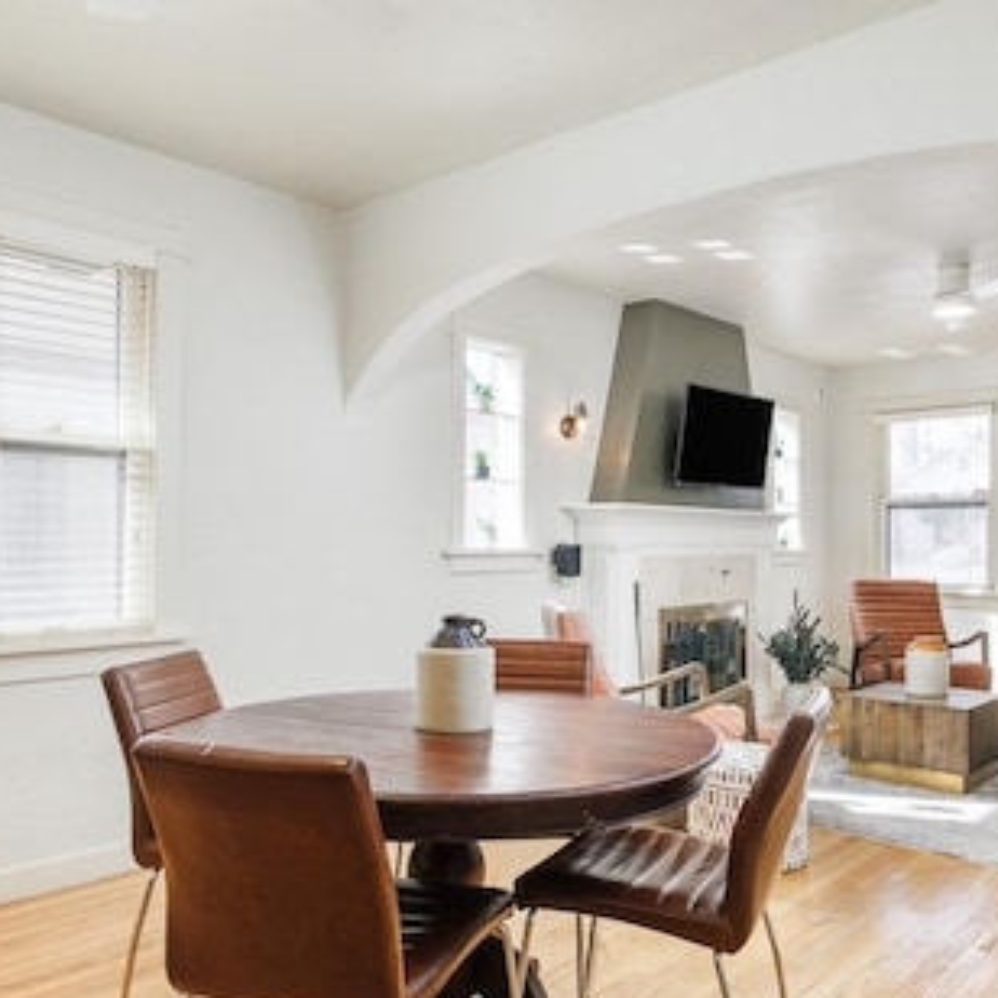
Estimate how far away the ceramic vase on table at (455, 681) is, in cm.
218.2
